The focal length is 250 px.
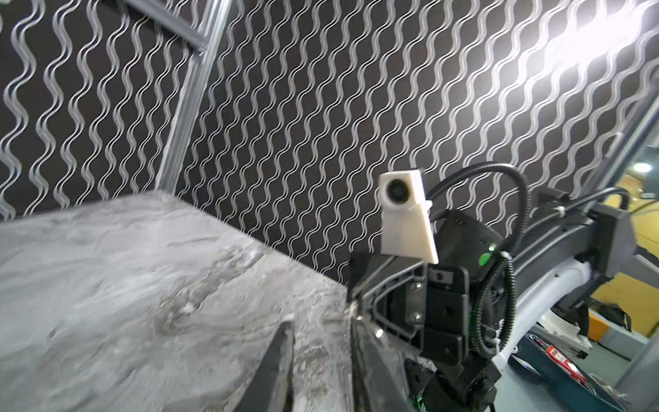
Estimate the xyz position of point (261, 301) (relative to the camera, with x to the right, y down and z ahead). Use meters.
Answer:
(-0.135, 0.174, 0.490)

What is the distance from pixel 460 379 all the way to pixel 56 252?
0.625 meters

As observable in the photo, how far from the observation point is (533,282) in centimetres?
34.9

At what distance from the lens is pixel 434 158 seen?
62.1 centimetres

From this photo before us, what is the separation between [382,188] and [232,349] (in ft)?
1.071

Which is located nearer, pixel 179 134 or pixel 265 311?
pixel 265 311

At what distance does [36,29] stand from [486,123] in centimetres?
85.0

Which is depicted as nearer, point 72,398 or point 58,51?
point 72,398

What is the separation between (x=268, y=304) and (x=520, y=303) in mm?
419

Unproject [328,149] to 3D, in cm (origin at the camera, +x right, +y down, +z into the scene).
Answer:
(-0.4, -14.4, 65.8)

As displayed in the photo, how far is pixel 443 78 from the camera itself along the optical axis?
578mm

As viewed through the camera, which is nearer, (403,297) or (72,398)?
(403,297)

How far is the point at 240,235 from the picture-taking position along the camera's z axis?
666mm

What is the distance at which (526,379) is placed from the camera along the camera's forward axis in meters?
0.674

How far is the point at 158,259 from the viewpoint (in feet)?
1.504

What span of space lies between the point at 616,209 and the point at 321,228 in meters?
0.555

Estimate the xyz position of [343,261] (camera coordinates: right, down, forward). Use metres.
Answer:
(0.039, 0.148, 0.721)

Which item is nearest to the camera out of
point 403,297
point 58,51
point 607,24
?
point 403,297

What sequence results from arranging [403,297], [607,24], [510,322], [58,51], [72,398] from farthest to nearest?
[607,24], [58,51], [510,322], [72,398], [403,297]

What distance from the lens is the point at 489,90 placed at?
569 mm

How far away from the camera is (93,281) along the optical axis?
362mm

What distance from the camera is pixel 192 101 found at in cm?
67.4

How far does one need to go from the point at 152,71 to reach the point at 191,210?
32.5 cm
